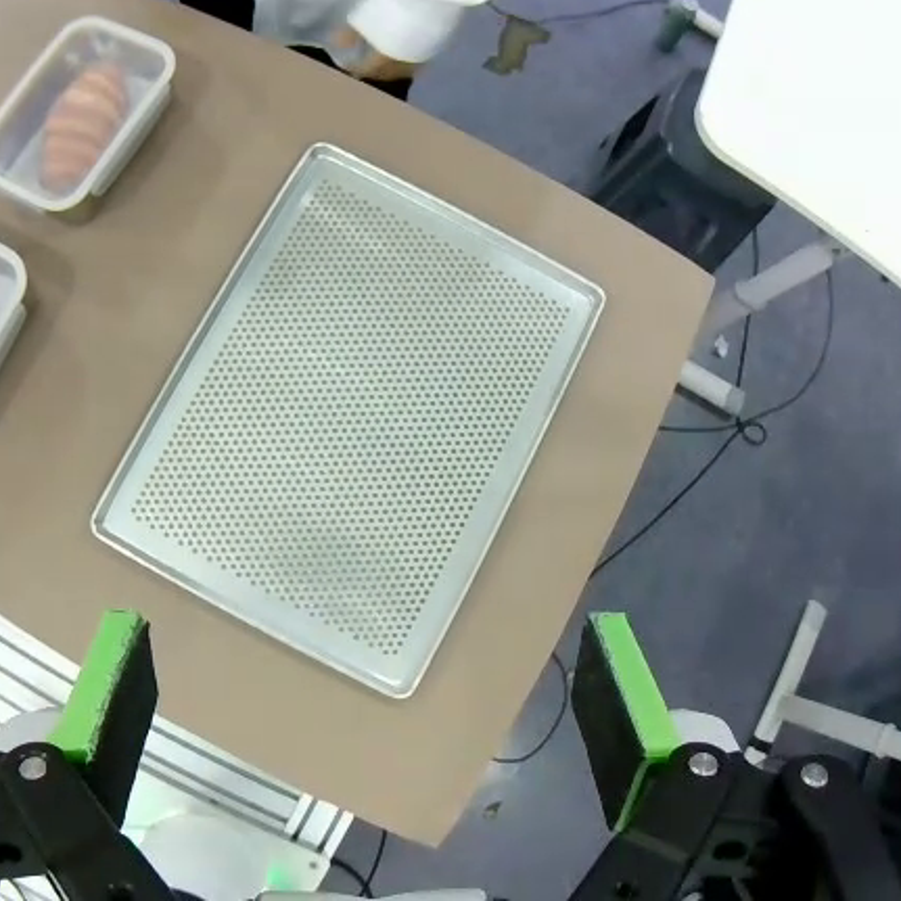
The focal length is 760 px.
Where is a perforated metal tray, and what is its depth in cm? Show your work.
Position in the image: (354, 406)
Opposite edges: (243, 622), (463, 211)
Apparent span = √((463 − 243)² + (622 − 211)²) = 466 px
True span ≈ 41.2 cm
Distance = focal length × true span ÷ apparent span = 760 × 41.2 ÷ 466 = 67.2 cm
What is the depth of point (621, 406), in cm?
66.3
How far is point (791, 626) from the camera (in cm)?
155.7
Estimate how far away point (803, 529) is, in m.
1.592
